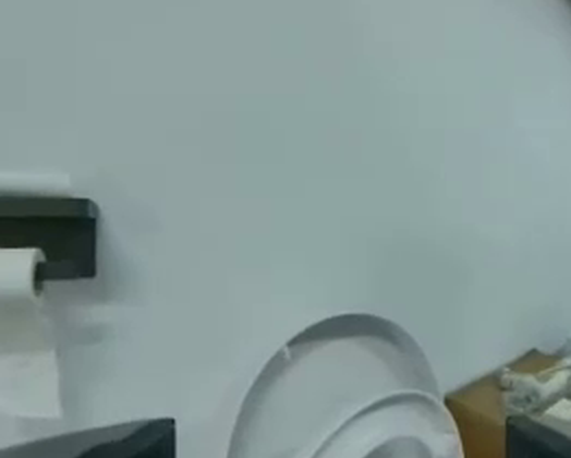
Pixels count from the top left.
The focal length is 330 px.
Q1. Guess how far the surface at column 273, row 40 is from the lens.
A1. 0.520 meters

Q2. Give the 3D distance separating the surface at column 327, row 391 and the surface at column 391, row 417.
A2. 0.084 meters

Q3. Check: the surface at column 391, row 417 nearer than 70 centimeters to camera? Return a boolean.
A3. true

